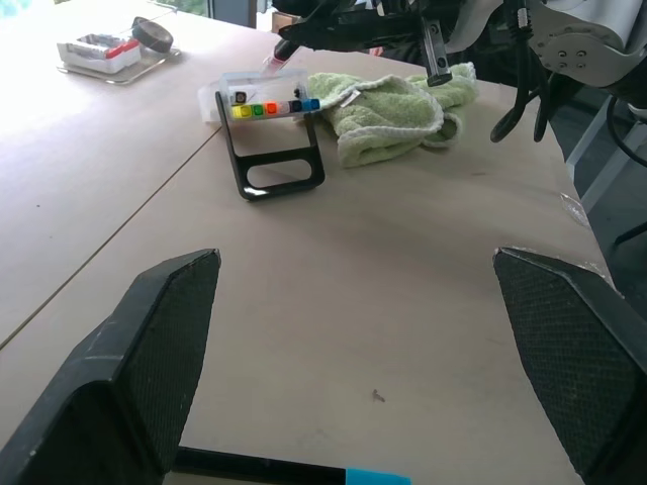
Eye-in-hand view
lens-to-surface at (15, 133) distance	36 cm
d(the crumpled green towel near (390, 109), the surface at (408, 170))	7 cm
distance between the surface at (15, 133) and the surface at (45, 174)	8 cm
